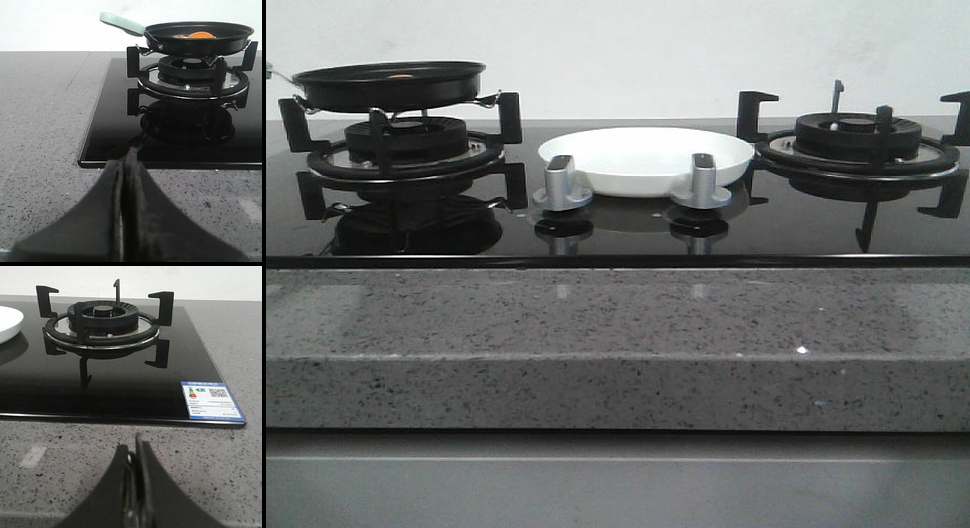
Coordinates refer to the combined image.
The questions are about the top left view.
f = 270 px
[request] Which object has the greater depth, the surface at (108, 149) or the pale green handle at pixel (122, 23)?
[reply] the pale green handle at pixel (122, 23)
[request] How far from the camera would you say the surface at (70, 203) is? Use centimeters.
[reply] 21.0 cm
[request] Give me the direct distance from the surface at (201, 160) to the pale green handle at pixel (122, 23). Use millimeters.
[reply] 196 mm
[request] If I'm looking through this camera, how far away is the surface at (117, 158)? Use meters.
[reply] 0.258 m
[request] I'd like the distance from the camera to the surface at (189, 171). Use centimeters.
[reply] 24.4 cm
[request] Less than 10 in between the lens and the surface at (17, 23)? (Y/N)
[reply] N
